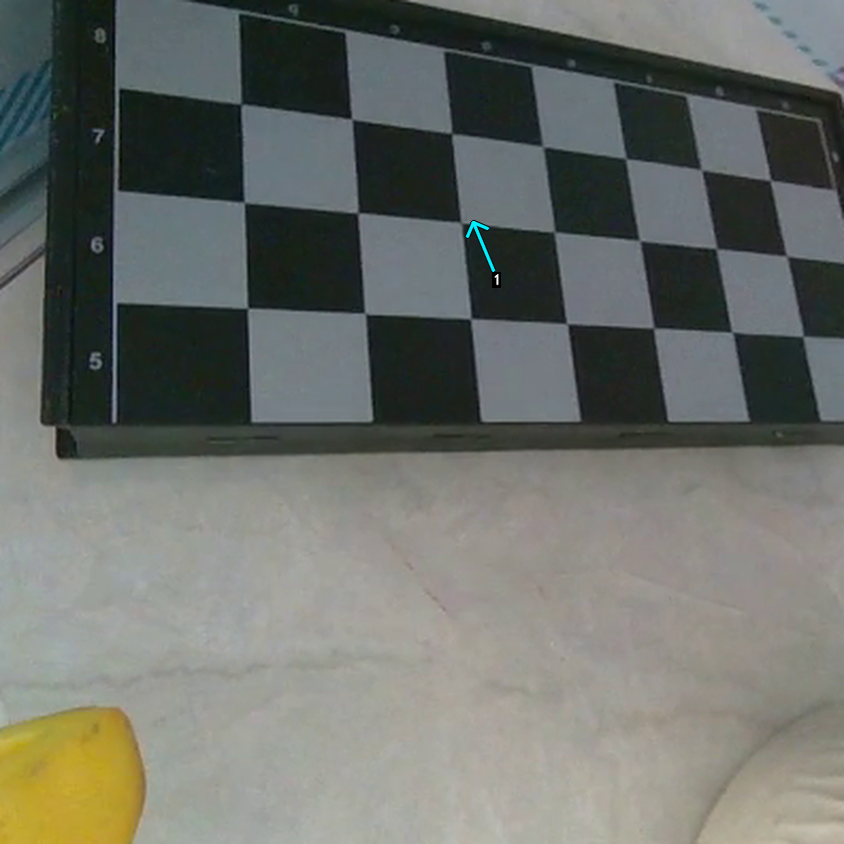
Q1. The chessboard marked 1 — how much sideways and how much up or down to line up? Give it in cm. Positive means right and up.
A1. [-3, +1]

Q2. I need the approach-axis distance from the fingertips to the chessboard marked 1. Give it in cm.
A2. 26

